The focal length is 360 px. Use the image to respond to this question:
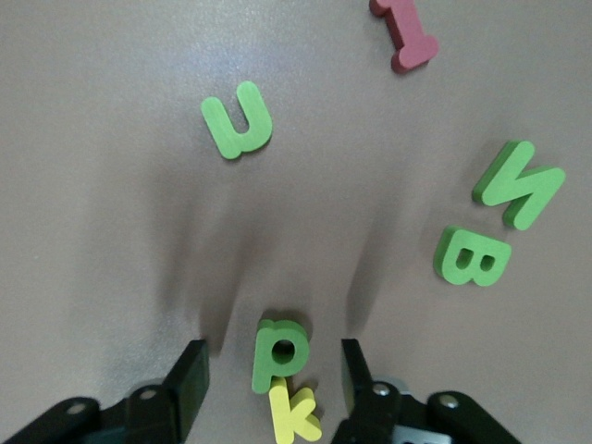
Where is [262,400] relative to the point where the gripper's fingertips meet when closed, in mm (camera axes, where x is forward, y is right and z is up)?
(7, -6, -25)

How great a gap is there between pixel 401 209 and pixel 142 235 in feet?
0.363

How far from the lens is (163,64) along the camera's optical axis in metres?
0.134

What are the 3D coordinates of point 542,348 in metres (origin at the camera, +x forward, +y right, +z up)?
(0.184, 0.127, -0.065)

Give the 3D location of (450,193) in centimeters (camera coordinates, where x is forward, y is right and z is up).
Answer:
(16.0, 6.8, 1.3)

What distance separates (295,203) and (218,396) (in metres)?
0.098

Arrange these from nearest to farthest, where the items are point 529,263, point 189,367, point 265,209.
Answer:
point 189,367 < point 265,209 < point 529,263

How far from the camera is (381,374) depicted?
176mm

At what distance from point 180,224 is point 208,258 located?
0.018 metres

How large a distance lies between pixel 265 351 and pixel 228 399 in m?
0.035

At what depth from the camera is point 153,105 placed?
0.136 m

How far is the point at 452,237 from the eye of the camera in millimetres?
156

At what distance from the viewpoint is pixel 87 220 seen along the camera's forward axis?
0.142 m

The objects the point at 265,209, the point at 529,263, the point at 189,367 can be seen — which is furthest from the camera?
the point at 529,263

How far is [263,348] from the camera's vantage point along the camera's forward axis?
0.155 m

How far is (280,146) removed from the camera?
14.6 cm

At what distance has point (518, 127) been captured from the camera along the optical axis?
0.514 feet

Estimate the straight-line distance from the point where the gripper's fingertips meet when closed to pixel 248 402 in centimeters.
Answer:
2.9

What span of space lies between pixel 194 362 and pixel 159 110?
3.83 inches

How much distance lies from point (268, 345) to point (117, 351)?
0.219 feet

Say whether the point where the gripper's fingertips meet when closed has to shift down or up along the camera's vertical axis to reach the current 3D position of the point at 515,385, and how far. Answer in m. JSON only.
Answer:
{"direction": "down", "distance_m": 0.026}

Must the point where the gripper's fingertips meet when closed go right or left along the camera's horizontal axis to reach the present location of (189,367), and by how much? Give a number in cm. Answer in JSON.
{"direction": "left", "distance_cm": 2.9}

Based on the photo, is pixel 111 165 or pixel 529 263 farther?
pixel 529 263

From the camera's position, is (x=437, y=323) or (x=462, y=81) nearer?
(x=462, y=81)

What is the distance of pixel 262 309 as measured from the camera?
0.525 ft

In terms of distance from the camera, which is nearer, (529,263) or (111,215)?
(111,215)

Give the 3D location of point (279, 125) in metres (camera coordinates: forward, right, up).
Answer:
(0.144, -0.007, 0.040)
